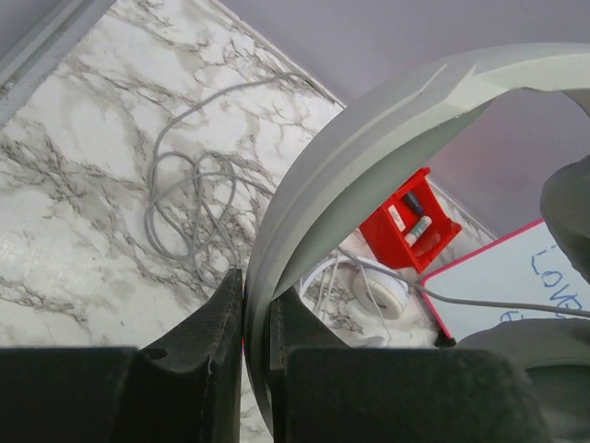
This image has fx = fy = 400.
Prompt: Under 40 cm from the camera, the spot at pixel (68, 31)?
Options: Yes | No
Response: No

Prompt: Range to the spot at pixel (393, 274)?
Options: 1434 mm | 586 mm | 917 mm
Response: 586 mm

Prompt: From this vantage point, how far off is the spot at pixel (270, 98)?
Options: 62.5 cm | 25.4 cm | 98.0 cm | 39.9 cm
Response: 62.5 cm

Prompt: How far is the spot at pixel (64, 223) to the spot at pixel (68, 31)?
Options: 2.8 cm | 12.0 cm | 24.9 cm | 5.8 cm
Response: 24.9 cm

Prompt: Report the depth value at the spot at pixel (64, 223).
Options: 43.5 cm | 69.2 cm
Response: 43.5 cm

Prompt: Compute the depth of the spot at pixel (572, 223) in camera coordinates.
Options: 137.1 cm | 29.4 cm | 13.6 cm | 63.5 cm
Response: 13.6 cm

